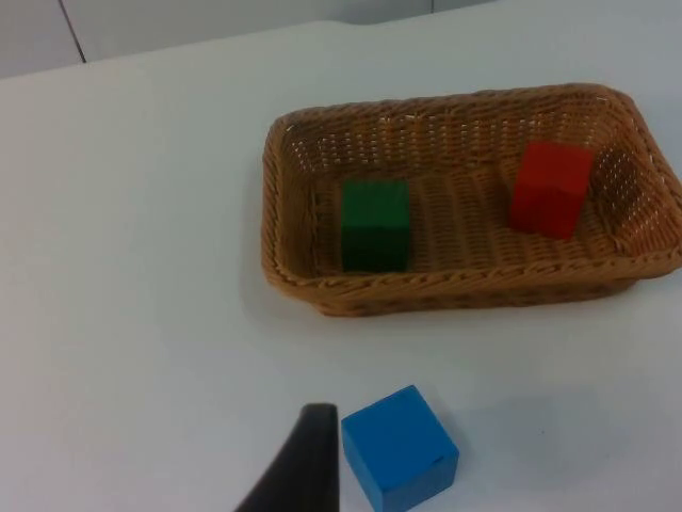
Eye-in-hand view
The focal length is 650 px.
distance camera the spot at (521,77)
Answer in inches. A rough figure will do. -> Roughly 26 in from the viewpoint.
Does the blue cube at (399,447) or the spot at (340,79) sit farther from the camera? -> The spot at (340,79) is the farther one.
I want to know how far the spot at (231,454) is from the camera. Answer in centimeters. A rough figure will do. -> The depth is 42 cm.
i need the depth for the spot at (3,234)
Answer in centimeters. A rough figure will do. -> It's about 55 cm away.
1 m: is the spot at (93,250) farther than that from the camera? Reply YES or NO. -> NO
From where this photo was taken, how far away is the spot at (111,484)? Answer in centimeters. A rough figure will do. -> I'd estimate 41 cm.
